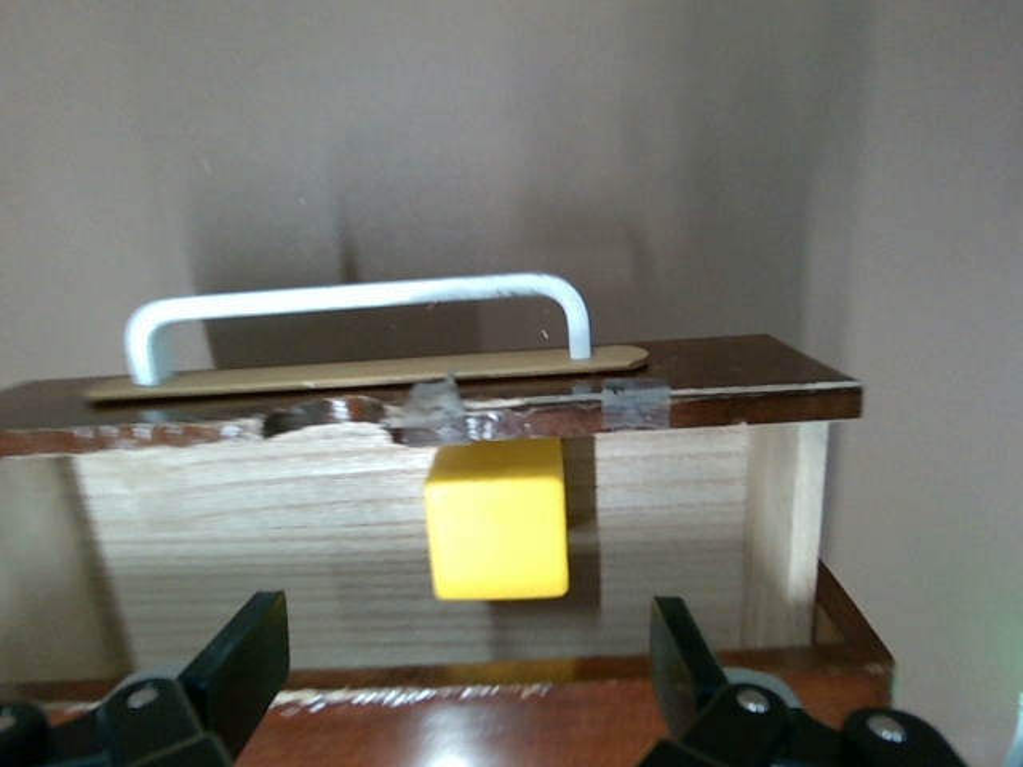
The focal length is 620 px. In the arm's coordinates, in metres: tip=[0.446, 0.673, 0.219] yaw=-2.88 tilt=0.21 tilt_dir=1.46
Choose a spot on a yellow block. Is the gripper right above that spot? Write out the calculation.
Yellow block: pixel (496, 494)
Going straight down, the gripper lands at: (497, 496)
Gap right in the image ≈ 0.000 m
Gap up in the image ≈ 0.000 m
Image right, in the arm's axes = (cos(yaw), sin(yaw)) = (cos(-2.88), sin(-2.88)) = (-0.966, -0.259)
Image up, in the arm's axes = (-sin(yaw), cos(yaw)) = (0.259, -0.966)
Move = gap right × image right + gap up × image up = 0.000 × (-0.966, -0.259) + 0.000 × (0.259, -0.966) = (0.000, 0.000) m
New position = tip + move = (0.446, 0.673) + (0.000, 0.000) = (0.446, 0.673) m
Length of the move = √(0.000² + 0.000²) = 0.000 m
Lined up (within 0.02 m)? 0.000 < 0.02, so yes
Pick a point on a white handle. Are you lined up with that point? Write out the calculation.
White handle: pixel (151, 368)
Going straight down, the gripper lands at: (497, 496)
Gap right in the image ≈ -0.127 m
Gap up in the image ≈ 0.044 m
Image right, in the arm's axes = (cos(yaw), sin(yaw)) = (cos(-2.88), sin(-2.88)) = (-0.966, -0.259)
Image up, in the arm's axes = (-sin(yaw), cos(yaw)) = (0.259, -0.966)
Move = gap right × image right + gap up × image up = -0.127 × (-0.966, -0.259) + 0.044 × (0.259, -0.966) = (0.134, -0.010) m
New position = tip + move = (0.446, 0.673) + (0.134, -0.010) = (0.580, 0.663) m
Length of the move = √(0.134² + (-0.010)²) = 0.134 m
Lined up (within 0.02 m)? 0.134 ≥ 0.02, so no
